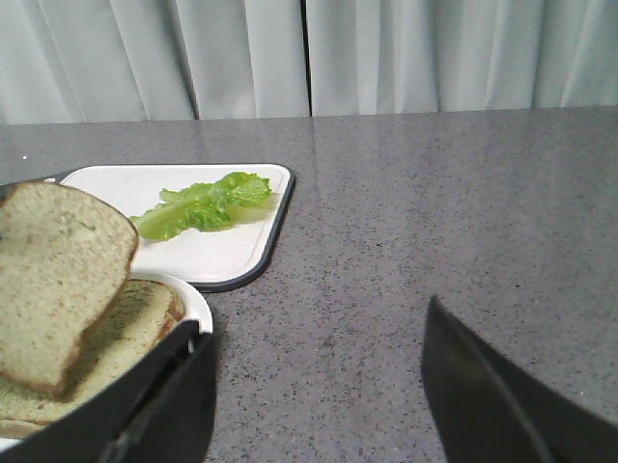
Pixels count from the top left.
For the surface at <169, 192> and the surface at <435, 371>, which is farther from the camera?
The surface at <169, 192> is further.

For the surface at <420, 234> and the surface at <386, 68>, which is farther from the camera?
The surface at <386, 68> is further.

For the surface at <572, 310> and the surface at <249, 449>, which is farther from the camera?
The surface at <572, 310> is further.

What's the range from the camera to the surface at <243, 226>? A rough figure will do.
About 0.50 meters.

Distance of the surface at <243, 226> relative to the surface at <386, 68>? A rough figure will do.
Somewhere around 0.38 meters.

